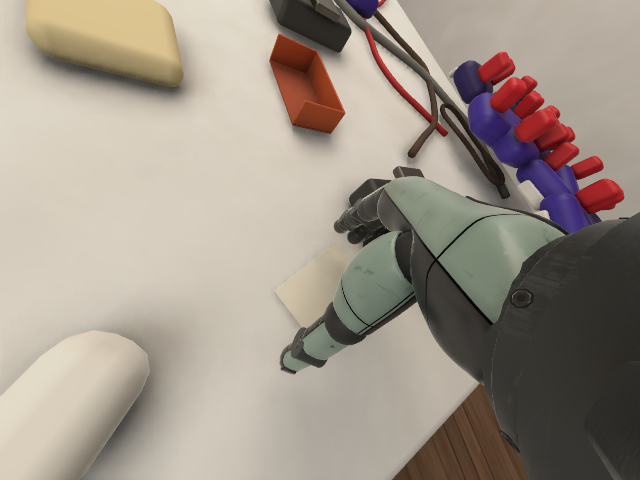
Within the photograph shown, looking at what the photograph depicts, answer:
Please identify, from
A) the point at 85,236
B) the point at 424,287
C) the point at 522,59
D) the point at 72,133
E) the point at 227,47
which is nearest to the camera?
the point at 424,287

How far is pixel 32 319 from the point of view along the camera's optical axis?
0.125m

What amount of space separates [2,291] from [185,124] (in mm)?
173

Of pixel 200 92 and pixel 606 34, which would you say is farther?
pixel 606 34

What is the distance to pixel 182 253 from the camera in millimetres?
176

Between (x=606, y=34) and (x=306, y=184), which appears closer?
(x=306, y=184)

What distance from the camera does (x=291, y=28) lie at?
400 mm

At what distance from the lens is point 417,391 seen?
0.764 ft

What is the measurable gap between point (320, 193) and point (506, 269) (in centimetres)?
23.8

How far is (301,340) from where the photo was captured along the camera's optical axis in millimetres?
129

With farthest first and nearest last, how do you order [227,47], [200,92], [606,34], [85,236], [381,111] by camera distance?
[606,34]
[381,111]
[227,47]
[200,92]
[85,236]

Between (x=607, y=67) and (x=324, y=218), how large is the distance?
1.572 m

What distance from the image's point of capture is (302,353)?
124mm

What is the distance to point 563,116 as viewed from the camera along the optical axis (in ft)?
3.634

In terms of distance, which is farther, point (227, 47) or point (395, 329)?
point (227, 47)

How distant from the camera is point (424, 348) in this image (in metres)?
0.262

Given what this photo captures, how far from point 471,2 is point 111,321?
83.24 inches

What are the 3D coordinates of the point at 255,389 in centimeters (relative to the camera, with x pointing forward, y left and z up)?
(16.4, 4.5, -10.4)

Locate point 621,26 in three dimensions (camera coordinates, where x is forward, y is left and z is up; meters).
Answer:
(0.955, -1.221, 0.864)

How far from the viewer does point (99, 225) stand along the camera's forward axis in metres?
0.157

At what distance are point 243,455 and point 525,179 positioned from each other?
668 mm

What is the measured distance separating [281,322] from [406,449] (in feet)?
0.506

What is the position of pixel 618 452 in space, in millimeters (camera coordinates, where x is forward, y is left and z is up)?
(19, -24, -17)
